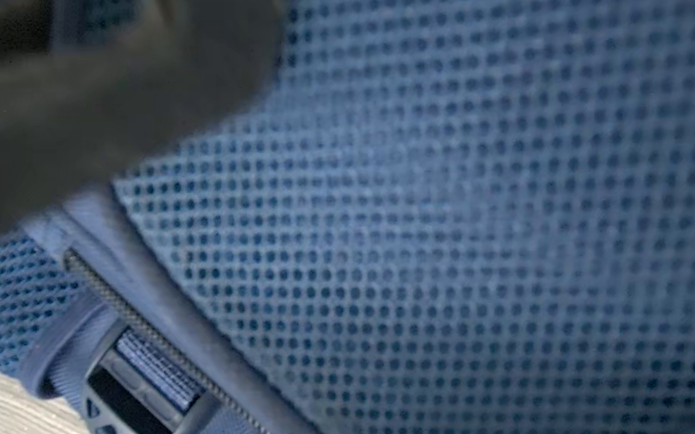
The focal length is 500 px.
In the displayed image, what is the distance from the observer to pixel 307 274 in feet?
0.209

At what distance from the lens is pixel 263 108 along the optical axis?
0.062m

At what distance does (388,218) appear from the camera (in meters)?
0.062

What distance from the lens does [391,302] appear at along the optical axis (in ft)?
0.205

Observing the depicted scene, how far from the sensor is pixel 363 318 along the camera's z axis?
0.208ft

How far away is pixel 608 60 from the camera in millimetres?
57

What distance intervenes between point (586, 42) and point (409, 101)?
0.020 metres

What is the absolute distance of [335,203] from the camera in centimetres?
6.2

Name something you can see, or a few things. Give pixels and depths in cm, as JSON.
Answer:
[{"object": "buckle", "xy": [140, 406], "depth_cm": 11.5}]

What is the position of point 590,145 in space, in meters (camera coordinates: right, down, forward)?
(0.027, -0.007, 0.058)

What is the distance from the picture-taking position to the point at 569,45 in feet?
0.189

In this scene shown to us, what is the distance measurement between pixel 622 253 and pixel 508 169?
0.052 feet

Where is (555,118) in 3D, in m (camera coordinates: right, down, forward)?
(0.023, -0.010, 0.058)
